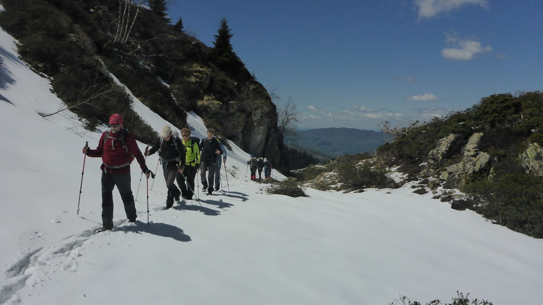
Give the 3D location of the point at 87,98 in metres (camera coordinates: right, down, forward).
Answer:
(-8.57, -2.54, 13.60)

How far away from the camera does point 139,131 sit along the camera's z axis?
47.3ft

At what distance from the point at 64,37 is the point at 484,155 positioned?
2130cm

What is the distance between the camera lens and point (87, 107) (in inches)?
500

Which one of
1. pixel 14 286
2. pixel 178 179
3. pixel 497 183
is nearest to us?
pixel 14 286

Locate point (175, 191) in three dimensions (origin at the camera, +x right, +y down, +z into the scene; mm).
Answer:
(-2149, 882, 6516)

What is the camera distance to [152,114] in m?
19.0

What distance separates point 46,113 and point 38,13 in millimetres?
10153

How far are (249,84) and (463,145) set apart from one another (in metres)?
26.8

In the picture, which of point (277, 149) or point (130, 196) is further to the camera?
point (277, 149)

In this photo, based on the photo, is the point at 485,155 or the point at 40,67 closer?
the point at 485,155

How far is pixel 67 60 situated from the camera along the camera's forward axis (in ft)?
48.8

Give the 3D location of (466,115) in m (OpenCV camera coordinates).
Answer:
(9.00, -1.69, 13.47)

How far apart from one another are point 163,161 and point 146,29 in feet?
91.1

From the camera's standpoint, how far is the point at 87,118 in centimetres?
1207

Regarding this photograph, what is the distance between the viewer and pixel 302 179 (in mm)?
26969

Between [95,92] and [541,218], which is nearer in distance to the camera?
[541,218]

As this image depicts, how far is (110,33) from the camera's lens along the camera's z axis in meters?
23.2

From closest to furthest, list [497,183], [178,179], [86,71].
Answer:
[178,179] → [497,183] → [86,71]

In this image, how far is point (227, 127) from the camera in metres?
29.8

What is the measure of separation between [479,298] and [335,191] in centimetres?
887

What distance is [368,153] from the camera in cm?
2147

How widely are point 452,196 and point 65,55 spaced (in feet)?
60.3
